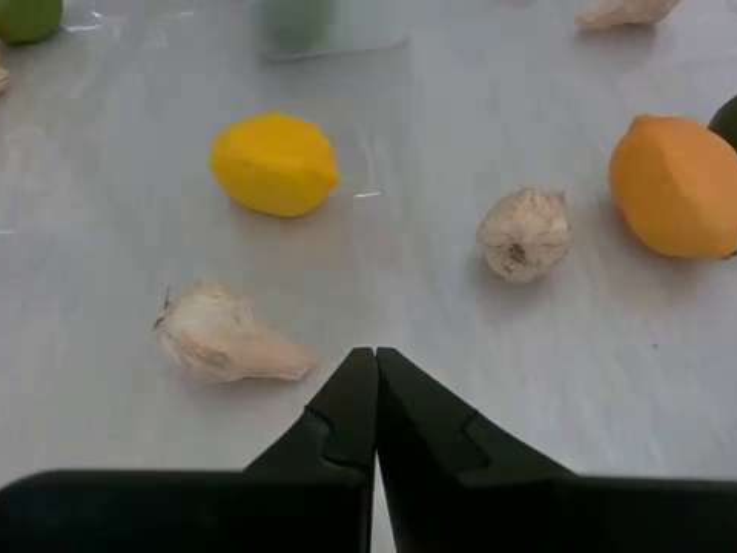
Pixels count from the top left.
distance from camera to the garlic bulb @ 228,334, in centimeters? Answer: It's 19.6 centimeters away.
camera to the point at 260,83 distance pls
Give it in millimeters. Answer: It's roughly 330 millimeters from the lens.
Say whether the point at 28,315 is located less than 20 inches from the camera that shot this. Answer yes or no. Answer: Yes.
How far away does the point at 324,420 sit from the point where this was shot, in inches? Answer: 2.8 inches, roughly.
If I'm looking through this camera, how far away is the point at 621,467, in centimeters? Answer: About 20.4 centimeters from the camera.
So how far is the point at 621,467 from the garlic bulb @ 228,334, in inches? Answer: It's about 6.5 inches.
